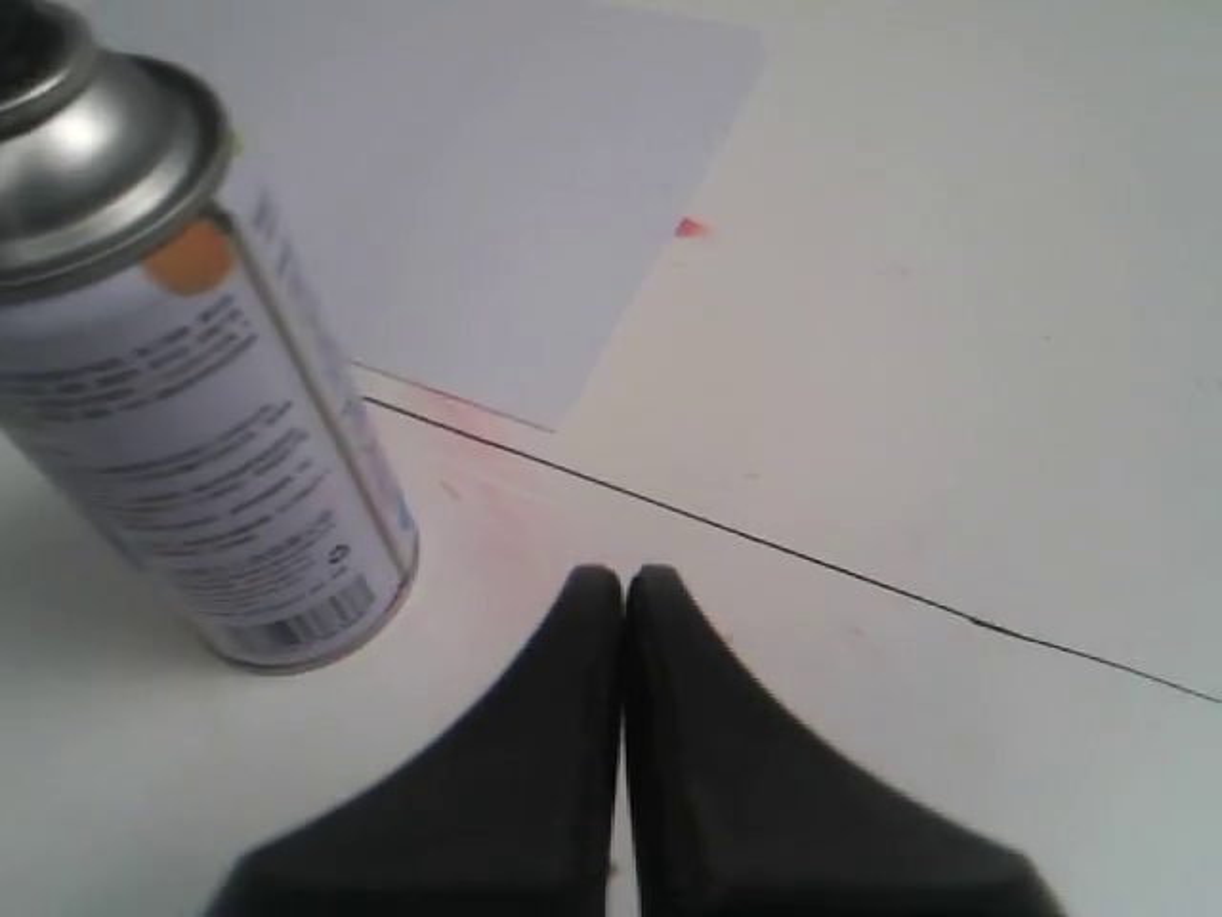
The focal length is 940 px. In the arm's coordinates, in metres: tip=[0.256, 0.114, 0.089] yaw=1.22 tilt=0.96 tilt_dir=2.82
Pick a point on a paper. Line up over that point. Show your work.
Paper: pixel (478, 191)
Where the gripper would land: (625, 854)
Error right in the picture ≈ -0.052 m
Error up in the picture ≈ 0.224 m
Picture right, in the arm's axes = (cos(yaw), sin(yaw)) = (cos(1.22), sin(1.22)) = (0.344, 0.939)
Picture up, in the arm's axes = (-sin(yaw), cos(yaw)) = (-0.939, 0.344)
Move = error right × picture right + error up × picture up = -0.052 × (0.344, 0.939) + 0.224 × (-0.939, 0.344) = (-0.228, 0.028) m
New position = tip + move = (0.256, 0.114) + (-0.228, 0.028) = (0.028, 0.142) m
Length of the move = √((-0.228)² + 0.028²) = 0.230 m
Lined up before the move (within 0.02 m)? 0.230 ≥ 0.02, so no
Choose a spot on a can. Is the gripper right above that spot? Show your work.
Can: pixel (191, 402)
Where the gripper would land: (625, 854)
Error right in the picture ≈ -0.070 m
Error up in the picture ≈ 0.050 m
Picture right, in the arm's axes = (cos(yaw), sin(yaw)) = (cos(1.22), sin(1.22)) = (0.344, 0.939)
Picture up, in the arm's axes = (-sin(yaw), cos(yaw)) = (-0.939, 0.344)
Move = error right × picture right + error up × picture up = -0.070 × (0.344, 0.939) + 0.050 × (-0.939, 0.344) = (-0.071, -0.049) m
New position = tip + move = (0.256, 0.114) + (-0.071, -0.049) = (0.185, 0.065) m
Length of the move = √((-0.071)² + (-0.049)²) = 0.086 m
Lined up (within 0.02 m)? 0.086 ≥ 0.02, so no
